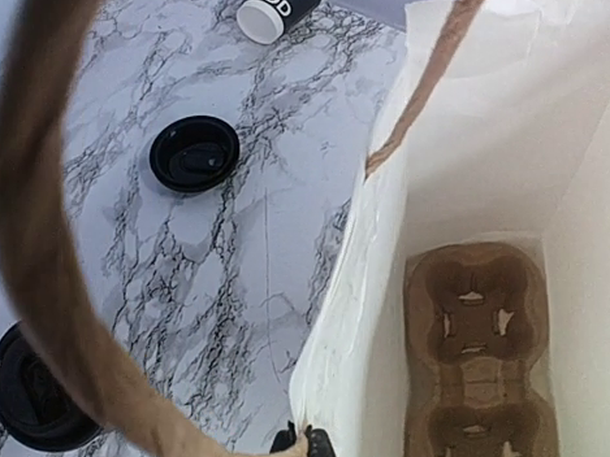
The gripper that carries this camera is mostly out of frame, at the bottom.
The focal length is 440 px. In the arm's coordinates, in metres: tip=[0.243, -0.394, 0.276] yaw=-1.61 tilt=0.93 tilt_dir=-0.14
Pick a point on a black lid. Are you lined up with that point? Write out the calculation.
Black lid: pixel (39, 416)
Going straight down, the gripper lands at: (262, 440)
Offset right in the image ≈ -0.134 m
Offset up in the image ≈ 0.003 m
Image right, in the arm's axes = (cos(yaw), sin(yaw)) = (cos(-1.61), sin(-1.61)) = (-0.039, -0.999)
Image up, in the arm's axes = (-sin(yaw), cos(yaw)) = (0.999, -0.039)
Move = offset right × image right + offset up × image up = -0.134 × (-0.039, -0.999) + 0.003 × (0.999, -0.039) = (0.008, 0.134) m
Goal = tip + move = (0.243, -0.394) + (0.008, 0.134) = (0.251, -0.260) m
Length of the move = √(0.008² + 0.134²) = 0.134 m
Lined up (within 0.02 m)? 0.134 ≥ 0.02, so no
